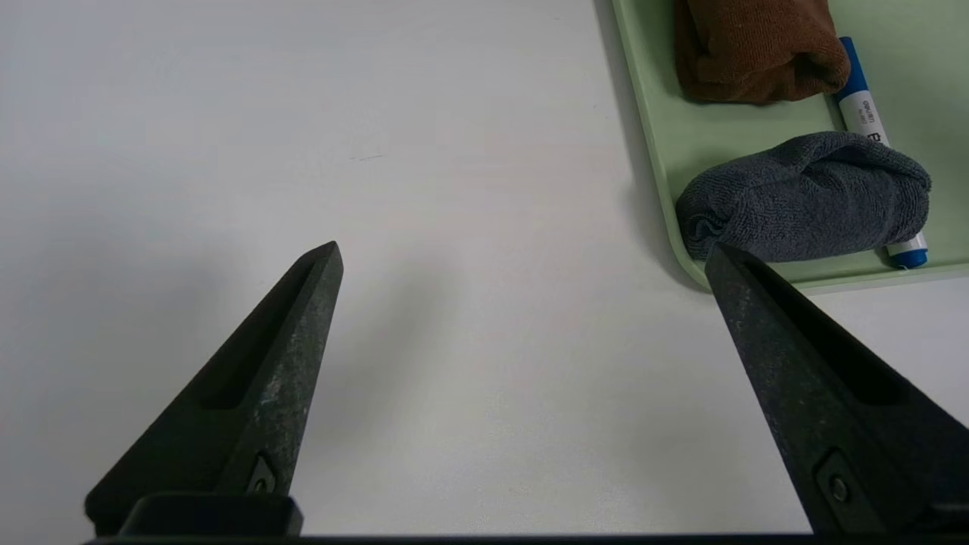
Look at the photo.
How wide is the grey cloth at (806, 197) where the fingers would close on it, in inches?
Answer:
2.3 in
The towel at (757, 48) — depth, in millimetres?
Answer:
244 mm
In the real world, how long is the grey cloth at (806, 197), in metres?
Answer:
0.122 m
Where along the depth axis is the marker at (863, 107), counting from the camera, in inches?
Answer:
11.3 in
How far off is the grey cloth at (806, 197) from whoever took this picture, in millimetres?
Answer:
223 mm
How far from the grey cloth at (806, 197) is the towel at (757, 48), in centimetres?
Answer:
8.1 cm
